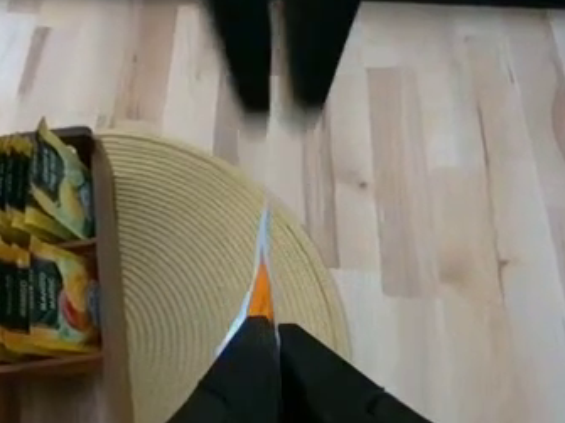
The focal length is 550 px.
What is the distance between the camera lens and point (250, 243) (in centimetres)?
41.1

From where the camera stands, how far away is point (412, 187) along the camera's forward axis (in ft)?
1.47

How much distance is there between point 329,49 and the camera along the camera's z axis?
8.3 cm

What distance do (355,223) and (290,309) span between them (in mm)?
88

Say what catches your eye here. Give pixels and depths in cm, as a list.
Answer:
- wooden tea box (49, 396): 33.8 cm

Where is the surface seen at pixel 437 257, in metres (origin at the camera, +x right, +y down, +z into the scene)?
(0.115, 0.035, 0.421)

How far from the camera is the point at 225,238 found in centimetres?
41.1

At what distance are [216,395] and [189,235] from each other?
1.132ft

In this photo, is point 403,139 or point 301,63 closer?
point 301,63

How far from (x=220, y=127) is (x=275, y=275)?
0.14 meters

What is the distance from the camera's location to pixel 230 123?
0.46 meters

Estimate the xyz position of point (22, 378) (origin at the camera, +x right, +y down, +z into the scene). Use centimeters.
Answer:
(-16.5, 10.6, 32.6)

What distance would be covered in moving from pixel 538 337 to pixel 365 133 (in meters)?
0.20

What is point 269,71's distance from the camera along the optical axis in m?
0.08

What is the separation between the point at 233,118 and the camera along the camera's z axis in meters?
0.47

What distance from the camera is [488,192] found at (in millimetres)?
451

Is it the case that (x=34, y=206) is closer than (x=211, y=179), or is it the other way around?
(x=34, y=206)

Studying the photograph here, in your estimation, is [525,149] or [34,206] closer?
[34,206]
